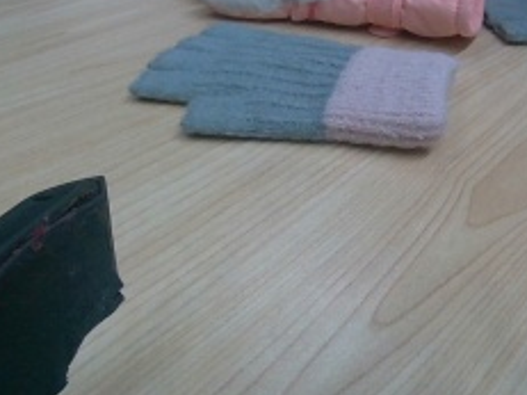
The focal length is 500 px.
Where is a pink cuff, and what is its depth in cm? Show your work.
Position in the image: (391, 97)
Edges: (333, 91), (444, 103)
Span in pixels = √((444 - 333)² + (103 - 91)²) = 112 px
Actual span ≈ 5.1 cm
Distance from the camera = focal length × actual span / span in pixels = 500 × 5.1 / 112 = 22.8 cm
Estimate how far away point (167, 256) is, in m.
0.17
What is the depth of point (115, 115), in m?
0.24
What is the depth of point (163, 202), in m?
0.19
